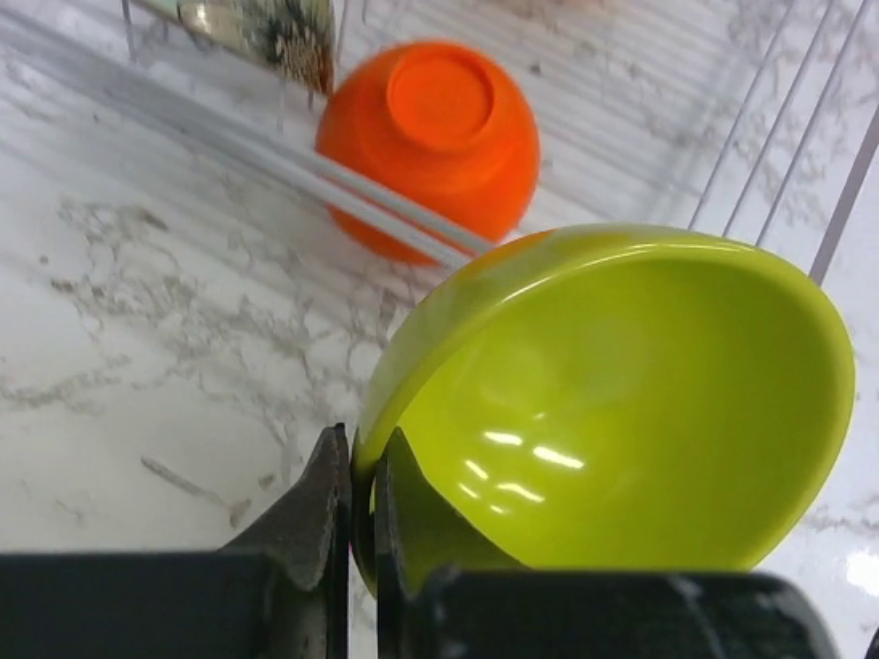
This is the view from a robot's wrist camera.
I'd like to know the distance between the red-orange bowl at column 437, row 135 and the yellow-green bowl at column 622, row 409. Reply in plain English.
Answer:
A string stretched from the red-orange bowl at column 437, row 135 to the yellow-green bowl at column 622, row 409 would measure 148 mm.
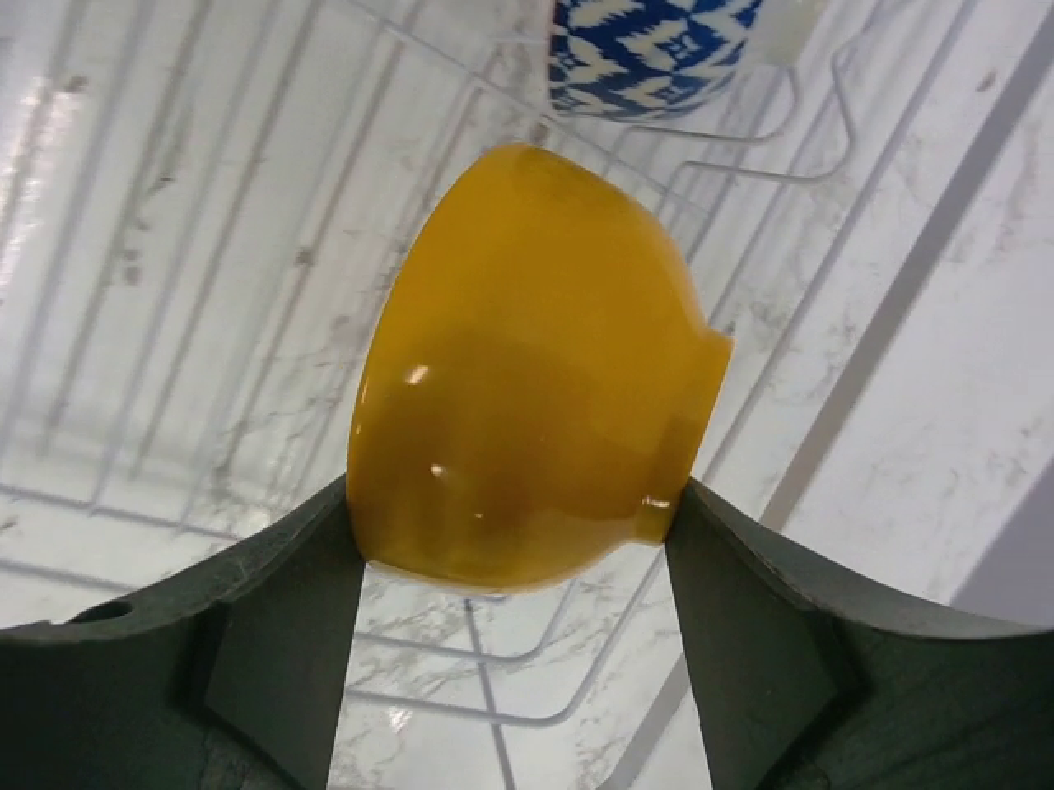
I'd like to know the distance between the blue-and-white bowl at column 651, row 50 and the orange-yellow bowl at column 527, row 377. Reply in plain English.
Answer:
A string stretched from the blue-and-white bowl at column 651, row 50 to the orange-yellow bowl at column 527, row 377 would measure 92 mm.
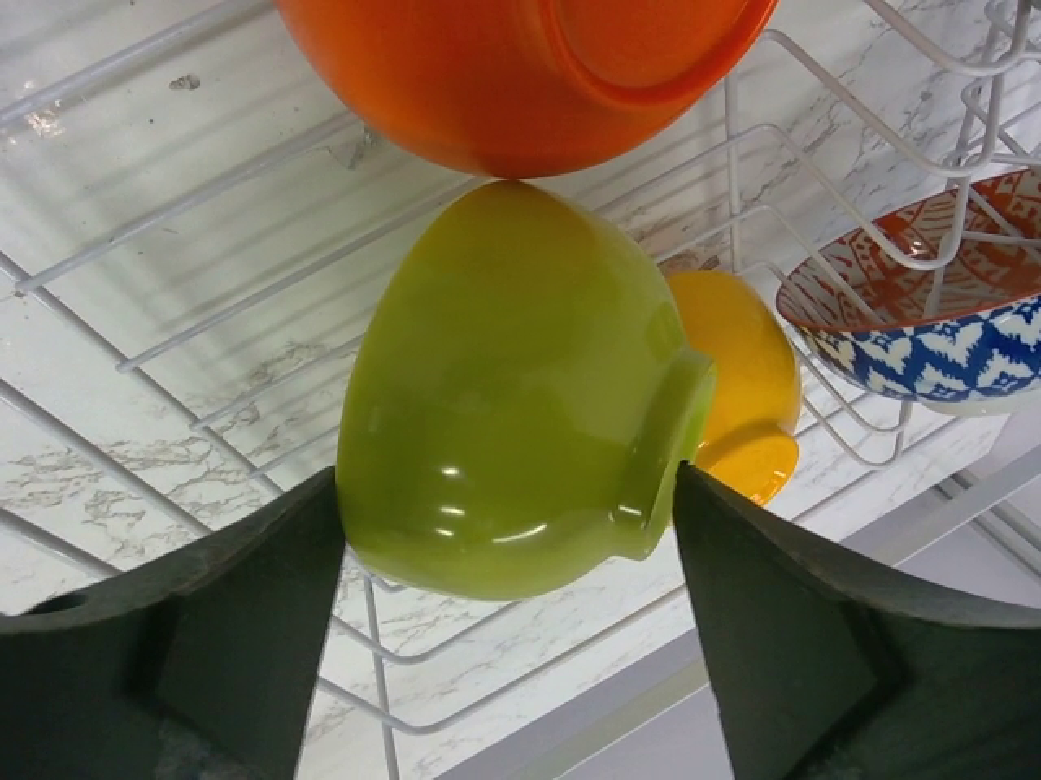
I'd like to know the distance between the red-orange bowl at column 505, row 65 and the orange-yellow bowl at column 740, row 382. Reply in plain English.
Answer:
A string stretched from the red-orange bowl at column 505, row 65 to the orange-yellow bowl at column 740, row 382 would measure 143 mm.
